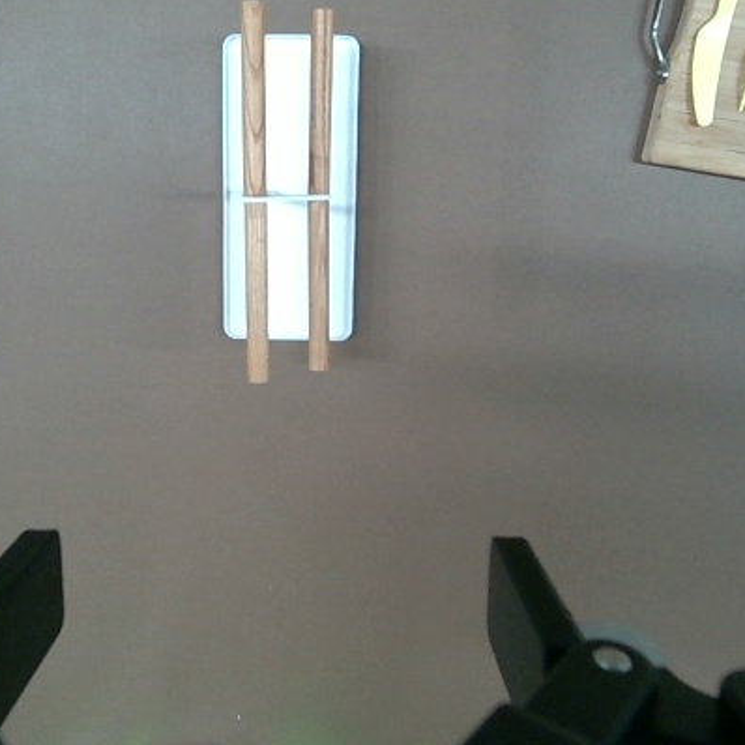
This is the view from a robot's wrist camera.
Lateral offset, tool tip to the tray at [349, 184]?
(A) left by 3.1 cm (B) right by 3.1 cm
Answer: (B)
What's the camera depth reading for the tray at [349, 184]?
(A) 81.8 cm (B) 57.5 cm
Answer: (B)
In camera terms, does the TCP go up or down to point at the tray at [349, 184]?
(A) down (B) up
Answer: (B)
